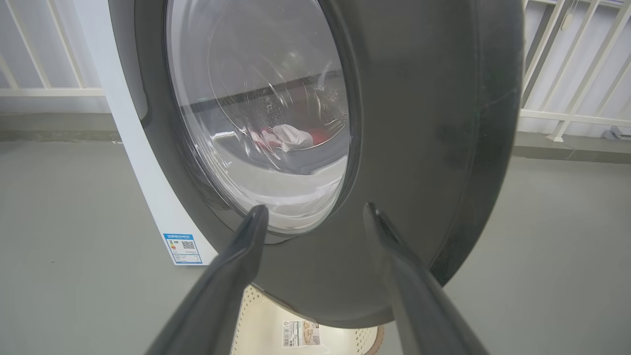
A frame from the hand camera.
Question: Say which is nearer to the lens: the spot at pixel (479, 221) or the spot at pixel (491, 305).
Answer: The spot at pixel (479, 221).

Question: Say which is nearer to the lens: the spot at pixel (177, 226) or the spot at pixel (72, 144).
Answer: The spot at pixel (177, 226).

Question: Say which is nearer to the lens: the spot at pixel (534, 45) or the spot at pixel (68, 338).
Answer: The spot at pixel (68, 338).

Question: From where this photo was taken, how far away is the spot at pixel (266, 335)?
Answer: 20.6 inches.

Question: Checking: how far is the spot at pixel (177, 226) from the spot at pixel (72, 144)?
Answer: 50.2 inches.

